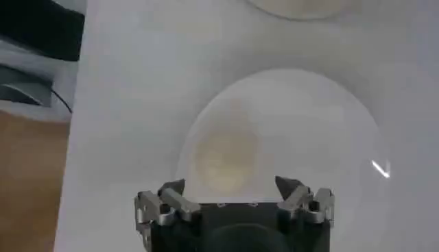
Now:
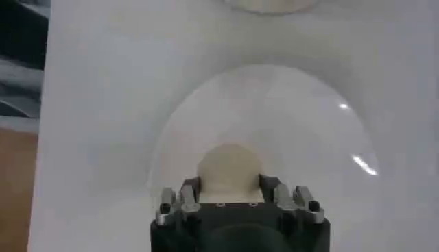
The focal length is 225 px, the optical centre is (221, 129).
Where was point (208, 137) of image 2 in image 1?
[231, 137]
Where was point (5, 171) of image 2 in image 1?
[14, 157]
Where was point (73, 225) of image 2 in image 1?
[98, 214]
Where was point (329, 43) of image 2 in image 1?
[350, 51]
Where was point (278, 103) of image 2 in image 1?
[299, 107]
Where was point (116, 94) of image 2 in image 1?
[145, 90]
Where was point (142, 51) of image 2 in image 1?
[170, 50]
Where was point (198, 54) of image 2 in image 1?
[224, 55]
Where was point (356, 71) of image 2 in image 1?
[374, 80]
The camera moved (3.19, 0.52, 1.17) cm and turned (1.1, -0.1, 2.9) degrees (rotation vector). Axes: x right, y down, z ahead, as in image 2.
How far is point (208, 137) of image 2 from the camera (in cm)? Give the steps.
In image 1: (231, 137)
Lens distortion: small
With the camera's turn undone = (231, 137) rotated by (-1.1, 0.1, -2.9) degrees = (232, 141)
Disparity in x = 232 - 208 = 24 px
Pixels from centre = 232 - 221 = 11 px
Depth = (focal length * move right - pixels from centre * move ahead) / disparity = (225 * 3.19 - 11 * 1.17) / 24 = (717.75 - 12.87) / 24 = 704.88 / 24 = 29.4 cm
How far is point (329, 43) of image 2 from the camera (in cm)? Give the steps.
In image 1: (350, 51)
Lens distortion: small
With the camera's turn undone = (350, 51) rotated by (-1.1, 0.1, -2.9) degrees = (346, 49)
Disparity in x = 346 - 329 = 17 px
Pixels from centre = 346 - 221 = 125 px
Depth = (focal length * move right - pixels from centre * move ahead) / disparity = (225 * 3.19 - 125 * 1.17) / 17 = (717.75 - 146.25) / 17 = 571.5 / 17 = 33.6 cm
